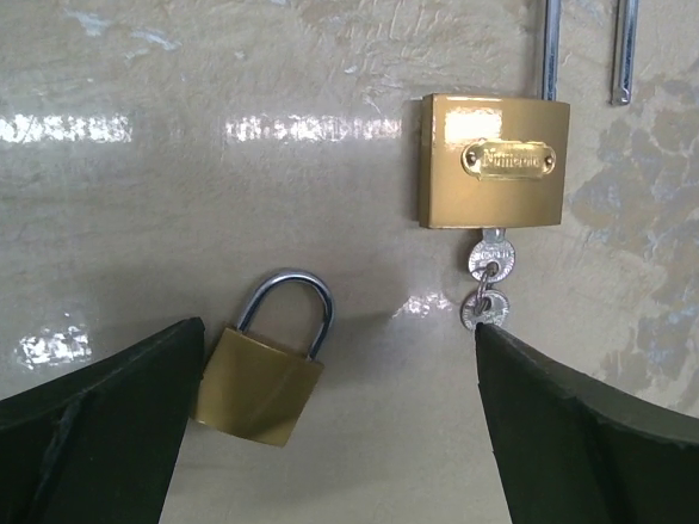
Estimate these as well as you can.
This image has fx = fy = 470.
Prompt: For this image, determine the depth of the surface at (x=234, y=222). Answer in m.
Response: 0.151

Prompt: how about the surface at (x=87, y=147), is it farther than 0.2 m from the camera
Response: No.

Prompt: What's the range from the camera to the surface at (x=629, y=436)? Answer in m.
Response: 0.065

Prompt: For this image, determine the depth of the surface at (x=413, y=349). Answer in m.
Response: 0.179

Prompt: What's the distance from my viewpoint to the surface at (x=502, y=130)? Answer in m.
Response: 0.157

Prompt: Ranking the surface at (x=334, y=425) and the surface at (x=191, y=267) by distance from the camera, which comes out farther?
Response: surface at (x=334, y=425)

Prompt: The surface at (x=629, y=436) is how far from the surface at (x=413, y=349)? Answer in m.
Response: 0.115

